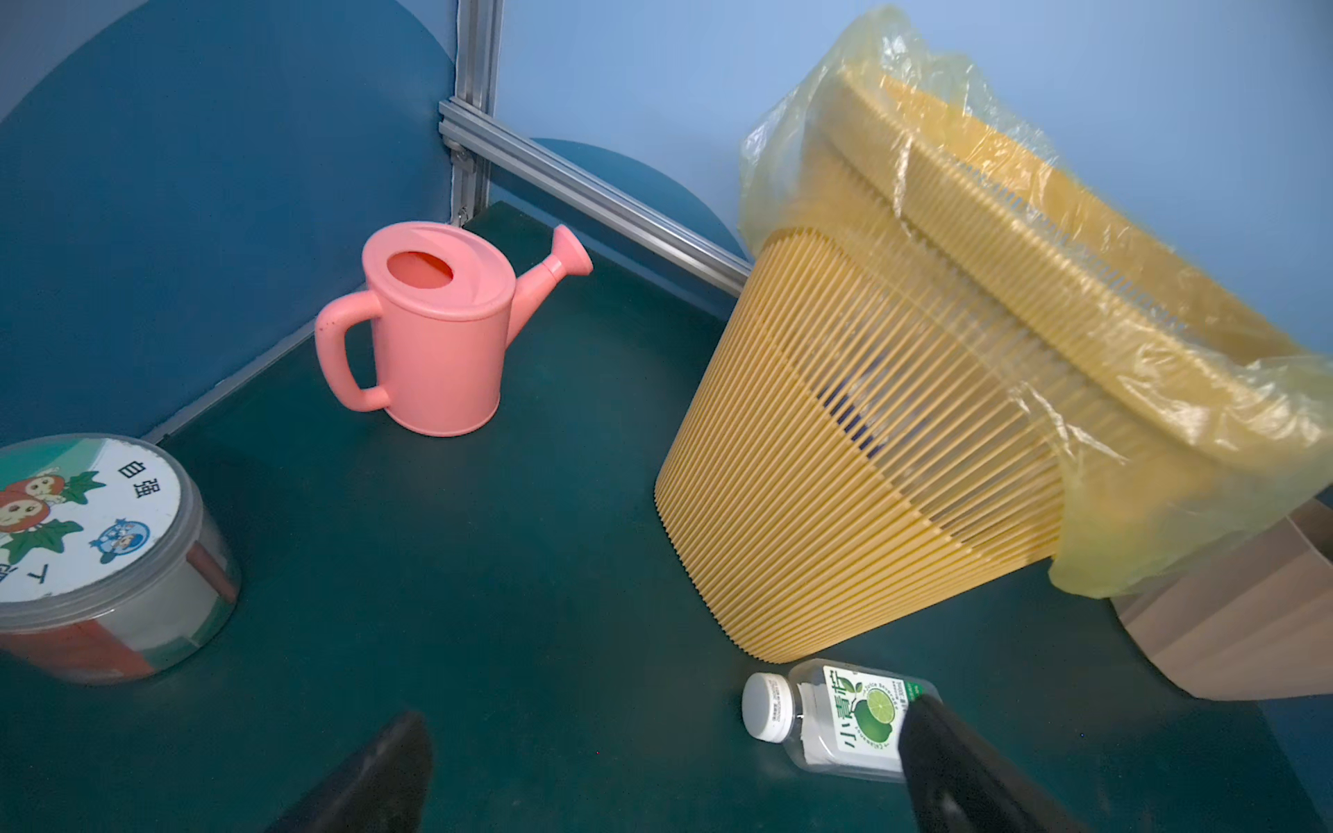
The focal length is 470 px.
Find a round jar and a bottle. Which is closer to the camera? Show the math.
Round jar: at (118, 565), depth ≈ 18.9 cm
Bottle: at (830, 709), depth ≈ 31.6 cm
Depths: 18.9 < 31.6
Closer: round jar
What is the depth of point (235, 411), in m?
0.32
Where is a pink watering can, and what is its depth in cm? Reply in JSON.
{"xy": [446, 302], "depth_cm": 29.7}
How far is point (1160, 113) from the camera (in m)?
0.40
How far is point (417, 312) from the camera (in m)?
0.29
